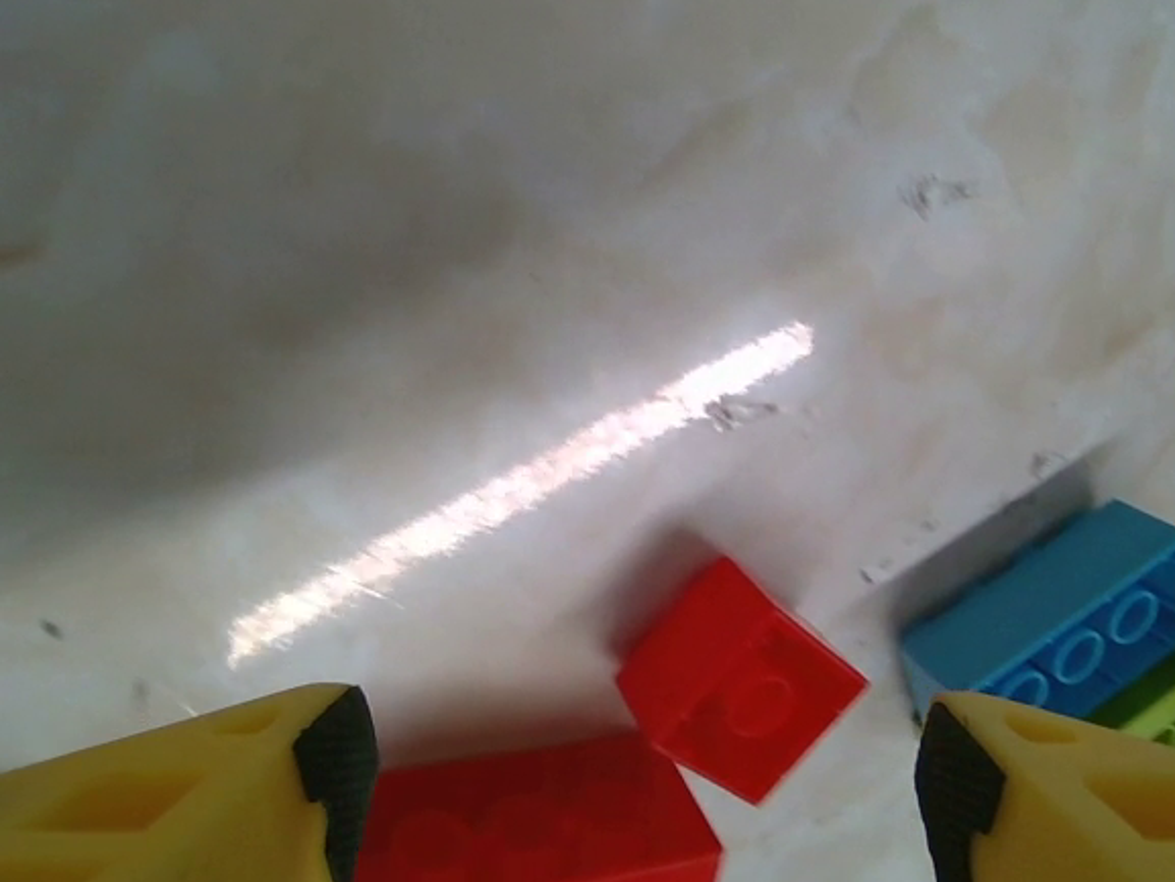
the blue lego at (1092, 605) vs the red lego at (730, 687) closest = the red lego
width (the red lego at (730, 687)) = 3.6 cm
